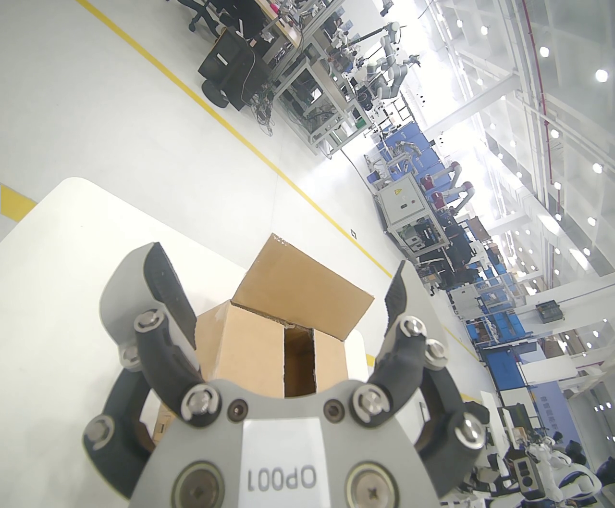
> Is the surface at x=472, y=222 nearer to the camera than the surface at x=249, y=86, or the other way round?
The surface at x=249, y=86.
> Depth of the surface at x=127, y=199 from the viewer?
About 108 cm.
> What's the depth to the surface at x=199, y=204?
About 139 cm.
